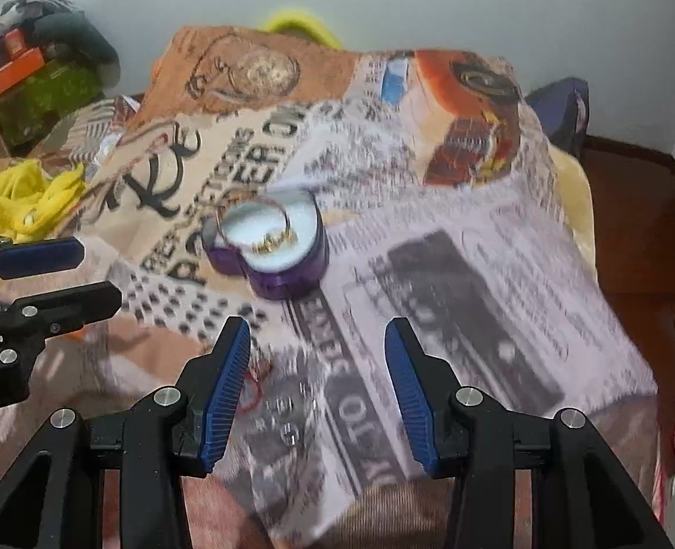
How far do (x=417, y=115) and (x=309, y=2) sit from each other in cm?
99.7

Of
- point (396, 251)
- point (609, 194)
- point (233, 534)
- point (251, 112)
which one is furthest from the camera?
point (609, 194)

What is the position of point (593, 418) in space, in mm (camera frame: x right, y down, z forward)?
(164, 96, 175)

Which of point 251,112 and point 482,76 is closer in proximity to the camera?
point 251,112

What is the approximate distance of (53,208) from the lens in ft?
1.520

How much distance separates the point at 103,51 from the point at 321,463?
186.7 cm

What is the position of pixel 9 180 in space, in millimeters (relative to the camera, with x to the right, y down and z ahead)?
(-646, -167, 472)

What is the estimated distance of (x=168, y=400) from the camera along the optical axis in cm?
7.5

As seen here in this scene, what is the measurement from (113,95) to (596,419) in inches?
82.66

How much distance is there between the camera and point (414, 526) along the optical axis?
0.482 feet

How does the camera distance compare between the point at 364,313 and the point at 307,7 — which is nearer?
the point at 364,313

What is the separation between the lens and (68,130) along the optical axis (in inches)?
34.71

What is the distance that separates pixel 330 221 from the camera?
0.321 meters

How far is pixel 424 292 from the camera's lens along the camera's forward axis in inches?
10.01

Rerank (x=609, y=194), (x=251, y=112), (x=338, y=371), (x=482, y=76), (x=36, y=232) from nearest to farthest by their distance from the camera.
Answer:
(x=338, y=371) → (x=251, y=112) → (x=36, y=232) → (x=482, y=76) → (x=609, y=194)

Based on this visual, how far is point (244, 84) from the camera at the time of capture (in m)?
0.554

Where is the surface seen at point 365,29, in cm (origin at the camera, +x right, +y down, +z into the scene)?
(12.5, -95.1, 117.9)

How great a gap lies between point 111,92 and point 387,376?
6.511ft

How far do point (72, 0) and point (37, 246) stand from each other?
1892mm

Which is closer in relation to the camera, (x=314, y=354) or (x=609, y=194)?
(x=314, y=354)

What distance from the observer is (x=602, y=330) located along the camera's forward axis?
217 mm

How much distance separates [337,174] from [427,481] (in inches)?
11.09

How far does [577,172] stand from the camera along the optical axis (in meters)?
0.432
